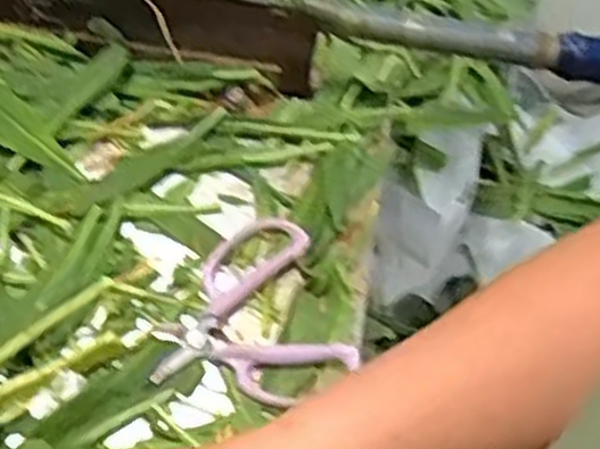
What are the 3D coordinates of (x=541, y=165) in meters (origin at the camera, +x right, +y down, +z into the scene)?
(0.378, -0.093, 1.485)

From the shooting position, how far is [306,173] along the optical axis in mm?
705

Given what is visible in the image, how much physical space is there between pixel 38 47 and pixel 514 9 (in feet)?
2.169

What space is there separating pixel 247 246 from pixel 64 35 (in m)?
0.222

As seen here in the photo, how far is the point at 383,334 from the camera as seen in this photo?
1.243 m

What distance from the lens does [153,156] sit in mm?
682

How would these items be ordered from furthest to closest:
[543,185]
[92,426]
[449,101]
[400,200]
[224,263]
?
[543,185]
[449,101]
[400,200]
[224,263]
[92,426]

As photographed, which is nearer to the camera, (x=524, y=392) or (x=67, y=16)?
(x=524, y=392)

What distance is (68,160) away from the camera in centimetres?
68.3

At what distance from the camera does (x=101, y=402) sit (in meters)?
0.602

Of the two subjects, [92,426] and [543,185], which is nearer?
[92,426]

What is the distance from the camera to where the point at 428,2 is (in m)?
1.006

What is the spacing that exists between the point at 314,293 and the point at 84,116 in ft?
0.744

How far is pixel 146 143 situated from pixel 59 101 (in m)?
0.075

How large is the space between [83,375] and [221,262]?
13.0 cm

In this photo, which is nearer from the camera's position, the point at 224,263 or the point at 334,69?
the point at 224,263

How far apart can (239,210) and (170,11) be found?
0.520 ft

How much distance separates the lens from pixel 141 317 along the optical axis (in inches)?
25.02

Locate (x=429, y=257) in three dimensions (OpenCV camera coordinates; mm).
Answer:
(126, 33, 913)

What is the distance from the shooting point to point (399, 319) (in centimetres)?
132.8

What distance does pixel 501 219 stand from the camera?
1.424 meters

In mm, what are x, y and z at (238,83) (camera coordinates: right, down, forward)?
(-48, -110, 710)

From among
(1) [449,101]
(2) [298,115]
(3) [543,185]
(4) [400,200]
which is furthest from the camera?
(3) [543,185]
